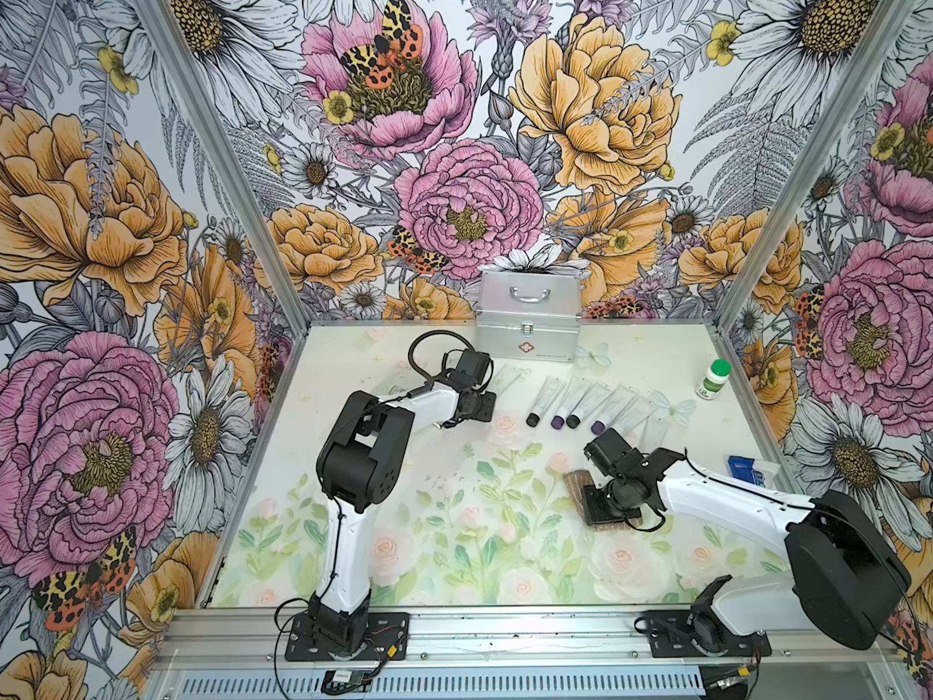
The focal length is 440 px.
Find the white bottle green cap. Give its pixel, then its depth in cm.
(709, 387), 103.4 cm
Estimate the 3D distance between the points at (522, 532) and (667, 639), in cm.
29.9
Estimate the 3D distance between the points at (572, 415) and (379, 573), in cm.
51.4
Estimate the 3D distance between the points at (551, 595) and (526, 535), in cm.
11.3
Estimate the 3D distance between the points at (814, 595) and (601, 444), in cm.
32.5
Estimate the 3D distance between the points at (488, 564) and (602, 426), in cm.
38.6
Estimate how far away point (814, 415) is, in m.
0.930
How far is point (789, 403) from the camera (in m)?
1.008
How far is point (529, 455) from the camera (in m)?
0.982
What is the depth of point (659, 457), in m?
0.651
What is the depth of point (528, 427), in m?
1.023
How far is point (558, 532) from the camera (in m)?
0.873
